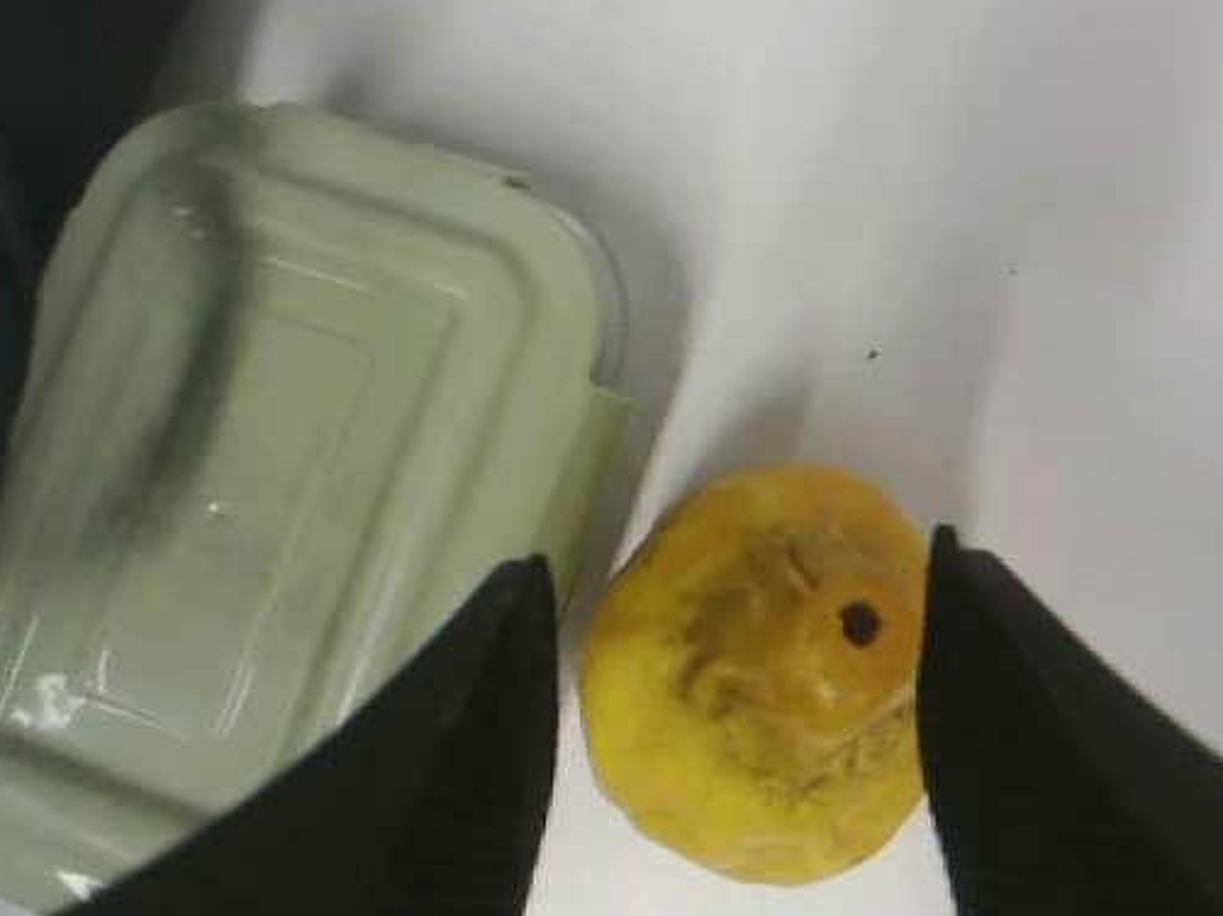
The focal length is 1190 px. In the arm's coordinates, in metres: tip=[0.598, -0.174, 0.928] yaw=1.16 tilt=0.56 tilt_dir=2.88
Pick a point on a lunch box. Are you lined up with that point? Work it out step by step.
Lunch box: pixel (283, 493)
Spot straight below the gripper: (768, 589)
Gap right in the image ≈ -0.084 m
Gap up in the image ≈ 0.016 m
Image right, in the arm's axes = (cos(yaw), sin(yaw)) = (cos(1.16), sin(1.16)) = (0.399, 0.917)
Image up, in the arm's axes = (-sin(yaw), cos(yaw)) = (-0.917, 0.399)
Move = gap right × image right + gap up × image up = -0.084 × (0.399, 0.917) + 0.016 × (-0.917, 0.399) = (-0.048, -0.071) m
Goal = tip + move = (0.598, -0.174) + (-0.048, -0.071) = (0.550, -0.245) m
Distance to move = √((-0.048)² + (-0.071)²) = 0.086 m
Lined up (within 0.02 m)? 0.086 ≥ 0.02, so no
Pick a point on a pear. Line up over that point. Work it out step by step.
Pear: pixel (756, 673)
Spot straight below the gripper: (768, 589)
Gap right in the image ≈ -0.002 m
Gap up in the image ≈ -0.012 m
Image right, in the arm's axes = (cos(yaw), sin(yaw)) = (cos(1.16), sin(1.16)) = (0.399, 0.917)
Image up, in the arm's axes = (-sin(yaw), cos(yaw)) = (-0.917, 0.399)
Move = gap right × image right + gap up × image up = -0.002 × (0.399, 0.917) + (-0.012) × (-0.917, 0.399) = (0.010, -0.007) m
Goal = tip + move = (0.598, -0.174) + (0.010, -0.007) = (0.608, -0.181) m
Distance to move = √(0.010² + (-0.007)²) = 0.012 m
Already lined up (within 0.02 m)? 0.012 < 0.02, so yes
